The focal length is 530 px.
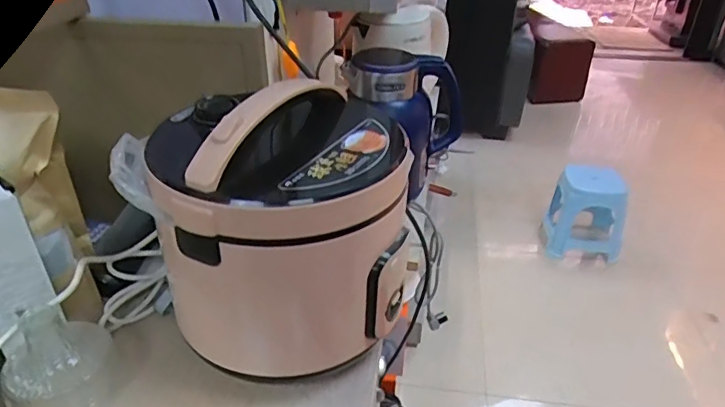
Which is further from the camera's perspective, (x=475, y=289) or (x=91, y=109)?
(x=475, y=289)

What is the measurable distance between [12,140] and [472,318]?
1751 mm

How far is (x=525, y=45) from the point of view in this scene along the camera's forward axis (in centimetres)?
272.5

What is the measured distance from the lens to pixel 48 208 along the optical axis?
631 mm

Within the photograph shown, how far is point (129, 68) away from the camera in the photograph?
69.4cm

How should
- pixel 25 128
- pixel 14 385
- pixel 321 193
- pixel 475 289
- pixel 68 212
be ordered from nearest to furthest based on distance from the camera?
pixel 321 193 < pixel 14 385 < pixel 25 128 < pixel 68 212 < pixel 475 289

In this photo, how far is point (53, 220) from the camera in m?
0.635

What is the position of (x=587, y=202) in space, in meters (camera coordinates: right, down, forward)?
(0.953, -0.004, 2.229)

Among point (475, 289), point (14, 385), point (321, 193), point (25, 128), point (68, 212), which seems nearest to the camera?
point (321, 193)

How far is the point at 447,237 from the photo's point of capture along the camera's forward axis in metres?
2.212

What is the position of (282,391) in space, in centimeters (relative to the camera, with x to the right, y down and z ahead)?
(-9.0, 21.1, 58.9)

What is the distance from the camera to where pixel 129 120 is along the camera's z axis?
73.7cm

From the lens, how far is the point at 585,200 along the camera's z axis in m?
2.209

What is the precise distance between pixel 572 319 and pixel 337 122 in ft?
6.280

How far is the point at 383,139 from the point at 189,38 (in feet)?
0.946

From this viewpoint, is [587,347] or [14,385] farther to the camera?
[587,347]

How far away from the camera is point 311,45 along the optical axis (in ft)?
3.283

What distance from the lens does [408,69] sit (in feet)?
2.490

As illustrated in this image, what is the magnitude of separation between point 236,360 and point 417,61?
1.666 feet

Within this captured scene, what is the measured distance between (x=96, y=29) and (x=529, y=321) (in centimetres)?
199.8

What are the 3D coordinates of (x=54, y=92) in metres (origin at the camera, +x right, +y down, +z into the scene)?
(-0.426, -0.154, 0.727)

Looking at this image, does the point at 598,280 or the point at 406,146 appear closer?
the point at 406,146

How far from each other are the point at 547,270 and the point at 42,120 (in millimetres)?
2045
